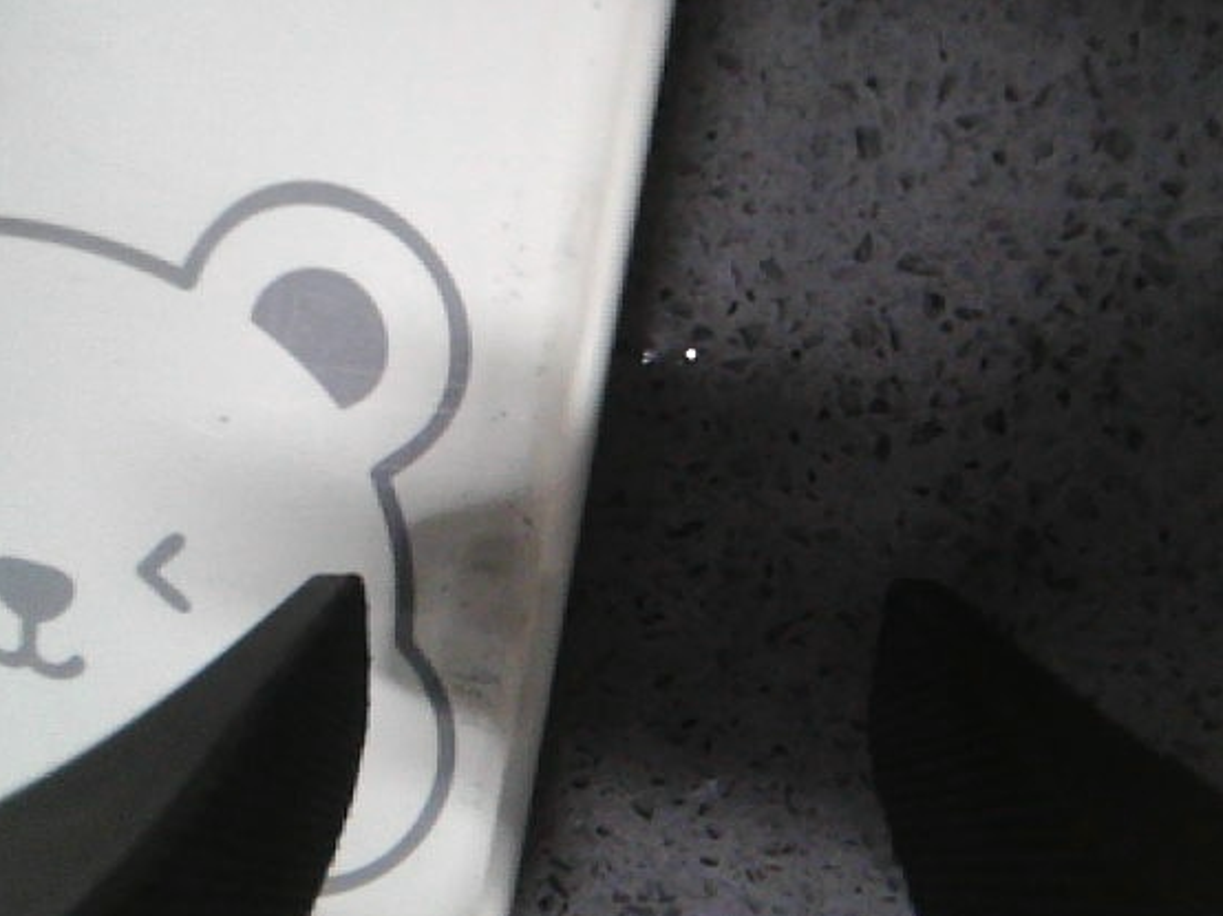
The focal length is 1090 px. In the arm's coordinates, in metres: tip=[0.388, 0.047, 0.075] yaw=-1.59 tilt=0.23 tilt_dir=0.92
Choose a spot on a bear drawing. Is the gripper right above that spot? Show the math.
Bear drawing: pixel (58, 528)
Where the gripper would land: (641, 619)
Gap right in the picture ≈ -0.071 m
Gap up in the picture ≈ 0.007 m
Picture right, in the arm's axes = (cos(yaw), sin(yaw)) = (cos(-1.59), sin(-1.59)) = (-0.019, -1.000)
Picture up, in the arm's axes = (-sin(yaw), cos(yaw)) = (1.000, -0.019)
Move = gap right × picture right + gap up × picture up = -0.071 × (-0.019, -1.000) + 0.007 × (1.000, -0.019) = (0.008, 0.071) m
Target = tip + move = (0.388, 0.047) + (0.008, 0.071) = (0.396, 0.118) m
Length of the move = √(0.008² + 0.071²) = 0.071 m
Lined up (within 0.02 m)? 0.071 ≥ 0.02, so no
